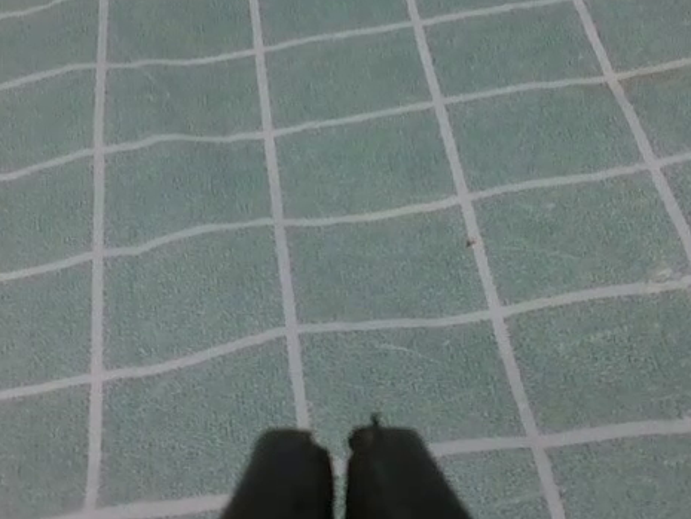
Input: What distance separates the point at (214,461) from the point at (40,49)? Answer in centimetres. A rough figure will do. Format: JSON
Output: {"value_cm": 18}
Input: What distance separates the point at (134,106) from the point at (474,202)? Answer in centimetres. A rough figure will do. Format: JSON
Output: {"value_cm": 11}
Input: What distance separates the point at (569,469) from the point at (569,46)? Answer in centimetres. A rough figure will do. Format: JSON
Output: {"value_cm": 15}
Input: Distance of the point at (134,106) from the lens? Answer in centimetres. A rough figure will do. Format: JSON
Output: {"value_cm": 39}
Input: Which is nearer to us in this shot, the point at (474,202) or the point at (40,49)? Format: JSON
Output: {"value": "point at (474,202)"}
